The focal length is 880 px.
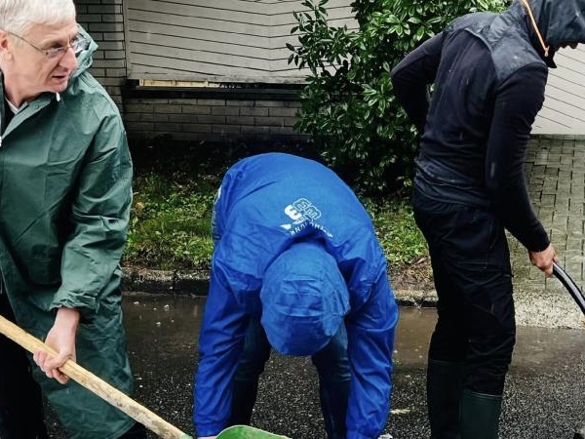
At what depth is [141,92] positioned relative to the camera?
817 centimetres

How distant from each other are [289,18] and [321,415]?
4572mm

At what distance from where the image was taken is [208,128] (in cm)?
821

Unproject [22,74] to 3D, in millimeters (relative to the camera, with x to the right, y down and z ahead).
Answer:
(-760, -408, 2441)

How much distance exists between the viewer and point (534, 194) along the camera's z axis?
722cm

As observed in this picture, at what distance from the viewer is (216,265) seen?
2818 millimetres

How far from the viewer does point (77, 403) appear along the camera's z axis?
9.52ft

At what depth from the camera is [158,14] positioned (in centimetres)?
800

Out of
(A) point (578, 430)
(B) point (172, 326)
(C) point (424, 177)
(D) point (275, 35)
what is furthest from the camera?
(D) point (275, 35)

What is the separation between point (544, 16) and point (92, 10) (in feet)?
19.0

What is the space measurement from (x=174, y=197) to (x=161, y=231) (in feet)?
2.41

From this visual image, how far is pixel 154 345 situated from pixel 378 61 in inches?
105

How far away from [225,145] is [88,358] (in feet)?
17.7

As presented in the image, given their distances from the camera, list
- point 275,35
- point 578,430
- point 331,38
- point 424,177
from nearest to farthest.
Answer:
point 424,177 → point 578,430 → point 331,38 → point 275,35

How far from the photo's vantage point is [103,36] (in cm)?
800

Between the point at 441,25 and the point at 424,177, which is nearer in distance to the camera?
the point at 424,177

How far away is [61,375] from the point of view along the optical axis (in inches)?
103

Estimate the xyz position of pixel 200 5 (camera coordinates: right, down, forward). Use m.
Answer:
(-0.84, -1.95, 7.95)

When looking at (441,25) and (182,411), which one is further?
(441,25)

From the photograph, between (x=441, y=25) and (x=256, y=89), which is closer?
(x=441, y=25)

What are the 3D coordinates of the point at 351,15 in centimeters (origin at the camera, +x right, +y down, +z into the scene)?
(52, -181, 781)

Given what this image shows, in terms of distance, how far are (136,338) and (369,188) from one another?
7.71 ft

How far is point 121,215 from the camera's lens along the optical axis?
2.69 metres
